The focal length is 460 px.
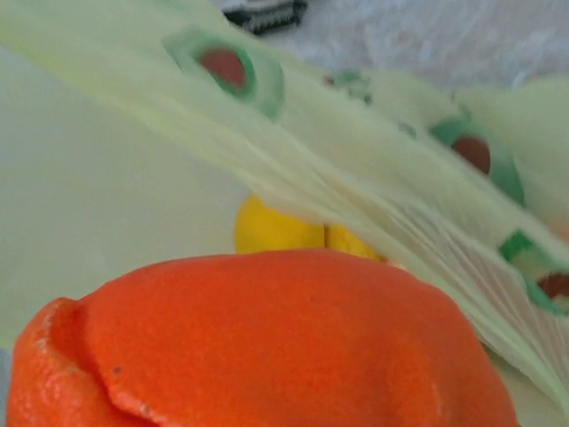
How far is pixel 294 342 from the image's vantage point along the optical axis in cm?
6.5

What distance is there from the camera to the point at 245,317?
2.66 inches

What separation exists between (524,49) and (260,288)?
365mm

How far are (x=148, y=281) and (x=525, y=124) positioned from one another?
230 mm

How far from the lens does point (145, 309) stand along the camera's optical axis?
0.229ft

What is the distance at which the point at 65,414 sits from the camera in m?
0.058

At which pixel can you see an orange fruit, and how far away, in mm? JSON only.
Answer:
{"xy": [274, 387], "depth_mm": 60}

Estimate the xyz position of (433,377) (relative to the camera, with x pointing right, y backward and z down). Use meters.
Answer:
(0.021, -0.065, 0.023)

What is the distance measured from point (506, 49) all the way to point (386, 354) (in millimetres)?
366

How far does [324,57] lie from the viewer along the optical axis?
0.438 m

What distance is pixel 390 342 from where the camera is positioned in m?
0.067

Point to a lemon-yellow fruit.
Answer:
[286, 232]

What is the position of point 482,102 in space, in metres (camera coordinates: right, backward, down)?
(0.108, -0.256, -0.061)

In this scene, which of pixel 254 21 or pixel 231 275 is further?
pixel 254 21

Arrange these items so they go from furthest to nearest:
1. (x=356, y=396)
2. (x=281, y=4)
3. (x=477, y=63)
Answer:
(x=281, y=4) → (x=477, y=63) → (x=356, y=396)

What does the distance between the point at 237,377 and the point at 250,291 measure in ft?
0.049

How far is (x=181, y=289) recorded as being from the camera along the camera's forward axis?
0.239 feet

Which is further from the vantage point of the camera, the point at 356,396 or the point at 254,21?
the point at 254,21

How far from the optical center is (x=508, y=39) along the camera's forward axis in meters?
0.366
